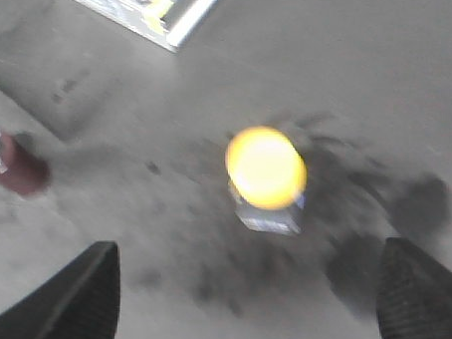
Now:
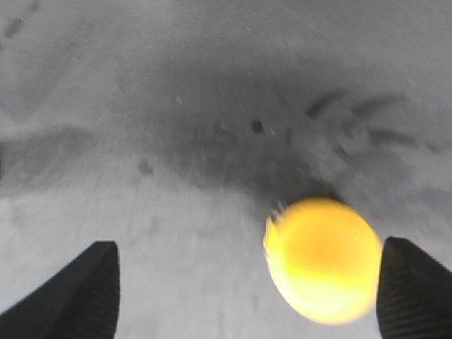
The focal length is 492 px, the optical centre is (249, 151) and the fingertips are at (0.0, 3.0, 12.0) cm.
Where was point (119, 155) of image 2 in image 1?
[136, 161]
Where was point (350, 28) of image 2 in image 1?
[293, 75]
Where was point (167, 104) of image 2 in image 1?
[170, 126]
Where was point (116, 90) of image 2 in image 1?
[136, 120]
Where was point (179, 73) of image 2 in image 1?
[178, 107]
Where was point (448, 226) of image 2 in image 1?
[369, 195]
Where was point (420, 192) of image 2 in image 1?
[348, 174]
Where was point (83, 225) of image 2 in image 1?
[107, 210]
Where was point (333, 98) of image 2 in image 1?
[282, 117]
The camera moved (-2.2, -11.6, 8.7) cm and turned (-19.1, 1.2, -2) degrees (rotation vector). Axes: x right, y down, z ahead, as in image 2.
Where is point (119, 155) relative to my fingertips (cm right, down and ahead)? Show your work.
Same point in image 1: (136, 161)
Lens distortion: small
Without the rotation = (136, 161) rotated by (19.1, -1.2, 2) degrees = (121, -13)
Parallax in y = -13 − 155 = -168 px
Pixels from centre = -13 − 151 = -164 px
Depth = (focal length × move down − pixels from centre × move ahead) ÷ parallax = (492 × (-11.6) − (-164) × 8.7) ÷ (-168) = (-5707.2 − (-1426.8)) ÷ (-168) = -4280.4 ÷ (-168) = 25.5 cm
Right of the camera = (x − centre x) × depth ÷ focal length = (119 − 249) × 25.5 ÷ 492 = -6.7 cm
Down from the camera = (y − centre y) × depth ÷ focal length = (155 − 151) × 25.5 ÷ 492 = 0.2 cm
From the fingertips = (right, down, depth) − fingertips = (-6.7, 0.2, 25.5) − (0.0, 3.0, 12.0) = (-6.7, -2.8, 13.5) cm
Would the fingertips close on that exact spot? no
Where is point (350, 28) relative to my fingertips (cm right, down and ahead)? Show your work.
Same point in image 1: (293, 75)
Lens distortion: small
Without the rotation = (293, 75) rotated by (19.1, -1.2, 2) degrees = (293, -107)
Parallax in y = -107 − 28 = -135 px
Pixels from centre = -107 − 151 = -258 px
Depth = (focal length × move down − pixels from centre × move ahead) ÷ parallax = (492 × (-11.6) − (-258) × 8.7) ÷ (-135) = (-5707.2 − (-2244.6)) ÷ (-135) = -3462.6 ÷ (-135) = 25.6 cm
Right of the camera = (x − centre x) × depth ÷ focal length = (350 − 249) × 25.6 ÷ 492 = 5.3 cm
Down from the camera = (y − centre y) × depth ÷ focal length = (28 − 151) × 25.6 ÷ 492 = -6.4 cm
From the fingertips = (right, down, depth) − fingertips = (5.3, -6.4, 25.6) − (0.0, 3.0, 12.0) = (5.3, -9.4, 13.6) cm
Would the fingertips close on that exact spot? no
